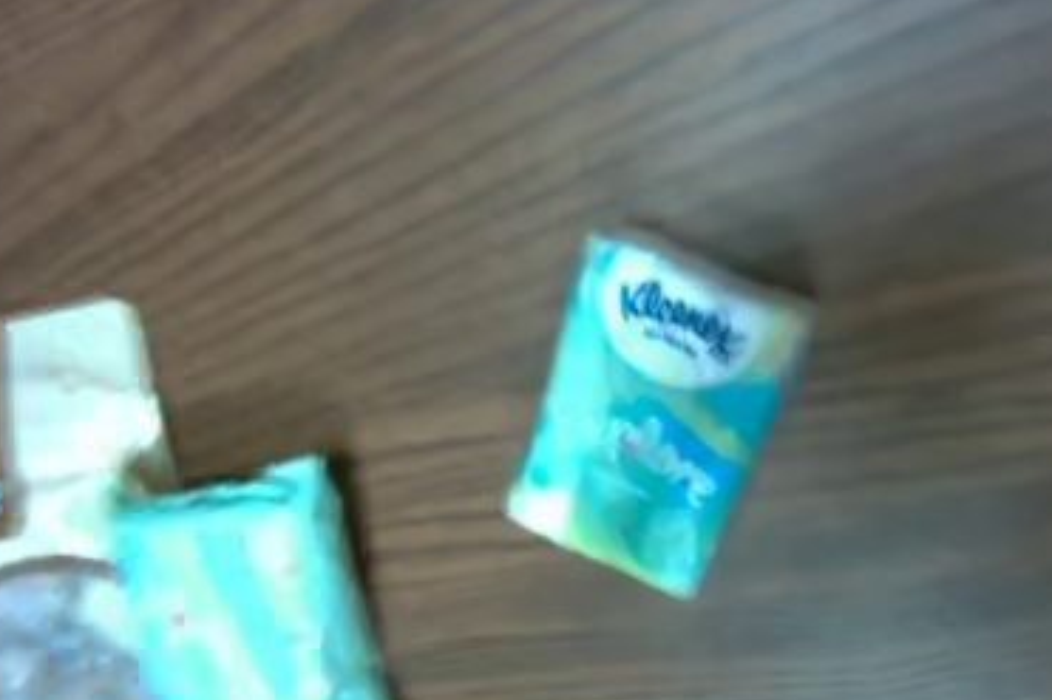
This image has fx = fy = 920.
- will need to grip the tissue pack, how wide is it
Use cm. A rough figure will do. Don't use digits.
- Five centimetres.
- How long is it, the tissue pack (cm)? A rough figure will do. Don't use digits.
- Seven centimetres.
